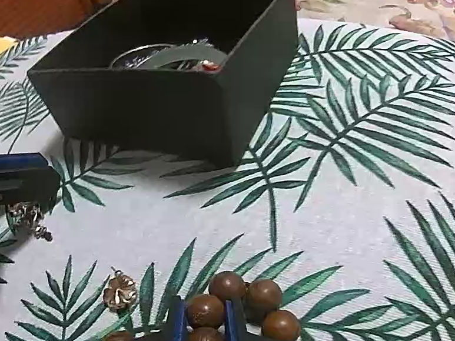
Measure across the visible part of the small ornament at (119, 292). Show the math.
Real size ≈ 1.7 cm
Endpoints: (110, 309), (129, 276)
Apparent size = sqrt((129 - 110)^2 + (309 - 276)^2) = 38 px
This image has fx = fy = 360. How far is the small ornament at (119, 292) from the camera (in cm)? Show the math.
Distance = focal length * real size / apparent size = 360 * 1.7 / 38 = 16.1 cm
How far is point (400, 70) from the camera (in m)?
0.206
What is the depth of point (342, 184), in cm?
16.3
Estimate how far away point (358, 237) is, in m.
0.146
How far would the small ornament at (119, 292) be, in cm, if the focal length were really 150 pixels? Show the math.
Distance = focal length * real size / apparent size = 150 * 1.7 / 38 = 6.7 cm
